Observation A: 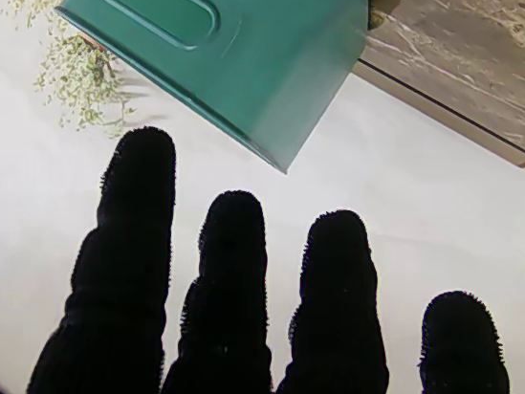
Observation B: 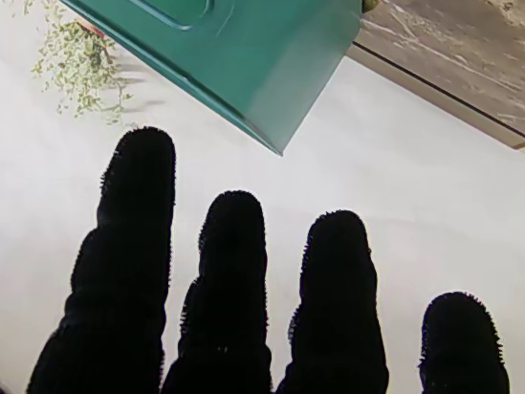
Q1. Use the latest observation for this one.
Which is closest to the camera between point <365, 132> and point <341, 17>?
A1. point <341, 17>

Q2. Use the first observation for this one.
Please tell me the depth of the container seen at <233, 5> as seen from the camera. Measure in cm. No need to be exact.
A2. 29

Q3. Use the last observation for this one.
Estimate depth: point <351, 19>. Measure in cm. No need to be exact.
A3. 44

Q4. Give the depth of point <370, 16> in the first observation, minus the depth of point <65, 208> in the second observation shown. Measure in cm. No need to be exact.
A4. -29

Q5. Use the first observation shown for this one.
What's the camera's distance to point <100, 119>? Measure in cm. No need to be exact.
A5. 72

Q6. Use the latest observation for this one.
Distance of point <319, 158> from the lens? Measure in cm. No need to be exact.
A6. 65

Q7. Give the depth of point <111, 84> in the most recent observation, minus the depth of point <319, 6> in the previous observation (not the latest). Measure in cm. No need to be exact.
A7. 40

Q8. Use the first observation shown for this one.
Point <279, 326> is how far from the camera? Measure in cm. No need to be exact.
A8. 63

